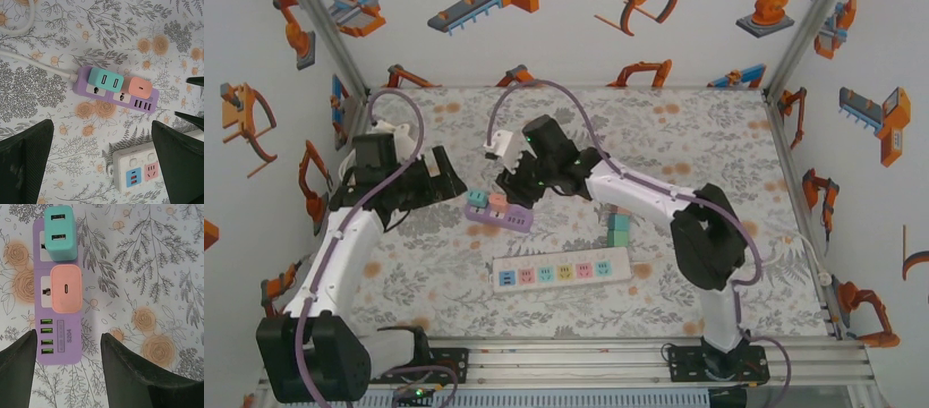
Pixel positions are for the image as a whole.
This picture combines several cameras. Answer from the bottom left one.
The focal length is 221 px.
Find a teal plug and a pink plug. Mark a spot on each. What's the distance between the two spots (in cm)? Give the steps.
Teal plug: pixel (60, 232), depth: about 19.1 cm
Pink plug: pixel (66, 290), depth: about 19.2 cm
Offset across the image: about 5.0 cm
Depth offset = 19.2 - 19.1 = 0.1 cm
Straight-line distance = sqrt(offset across the image^2 + depth offset^2) = sqrt(5.0^2 + 0.1^2) = 5.0 cm
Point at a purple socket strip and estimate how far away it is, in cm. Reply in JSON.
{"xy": [58, 342], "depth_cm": 23.3}
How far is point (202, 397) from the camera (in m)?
0.040
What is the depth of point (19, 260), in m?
0.266
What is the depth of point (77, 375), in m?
0.262
